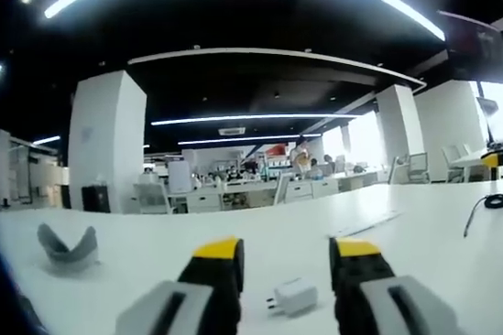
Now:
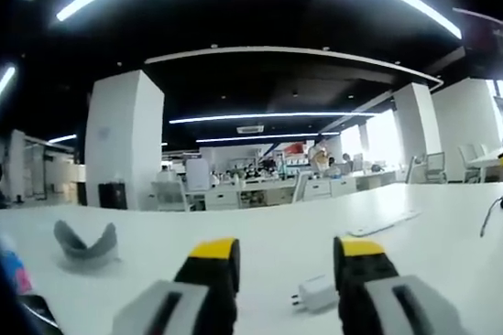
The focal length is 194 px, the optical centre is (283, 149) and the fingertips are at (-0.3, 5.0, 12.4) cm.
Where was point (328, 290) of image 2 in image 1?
[305, 293]
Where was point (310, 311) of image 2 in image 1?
[286, 315]
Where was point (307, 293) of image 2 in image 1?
[282, 296]
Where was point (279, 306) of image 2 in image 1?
[256, 309]
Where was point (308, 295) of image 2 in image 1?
[284, 298]
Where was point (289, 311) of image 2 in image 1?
[265, 315]
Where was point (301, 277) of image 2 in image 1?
[278, 280]
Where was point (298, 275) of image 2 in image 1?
[277, 278]
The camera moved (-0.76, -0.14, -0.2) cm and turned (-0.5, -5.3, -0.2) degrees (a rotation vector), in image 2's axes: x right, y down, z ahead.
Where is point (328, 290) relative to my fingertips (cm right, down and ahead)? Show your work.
In image 1: (305, 293)
Lens distortion: too large to triangulate
Estimated depth: about 18.8 cm
Right of the camera: about 5.6 cm
Down from the camera: about 17.4 cm
From the fingertips = (right, down, depth) - fingertips = (5.6, 17.4, 18.8) - (-0.3, 5.0, 12.4) = (5.9, 12.4, 6.4) cm
Between the fingers? no
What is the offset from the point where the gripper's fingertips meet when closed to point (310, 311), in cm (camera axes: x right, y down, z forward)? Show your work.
In image 1: (286, 315)
Lens distortion: too large to triangulate
Estimated depth: about 17.8 cm
Right of the camera: about 3.4 cm
Down from the camera: about 20.3 cm
From the fingertips = (right, down, depth) - fingertips = (3.4, 20.3, 17.8) - (-0.3, 5.0, 12.4) = (3.7, 15.3, 5.4) cm
Between the fingers? no
